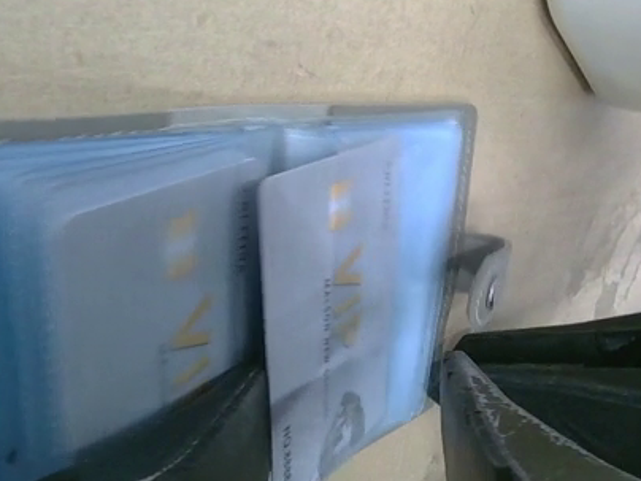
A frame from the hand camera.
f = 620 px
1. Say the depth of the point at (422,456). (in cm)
22.5
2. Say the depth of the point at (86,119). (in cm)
11.4
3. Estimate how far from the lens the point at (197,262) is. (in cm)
11.5
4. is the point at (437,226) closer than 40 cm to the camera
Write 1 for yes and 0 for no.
1
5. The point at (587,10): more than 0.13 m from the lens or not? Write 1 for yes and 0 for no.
1
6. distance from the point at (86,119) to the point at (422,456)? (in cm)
17.0
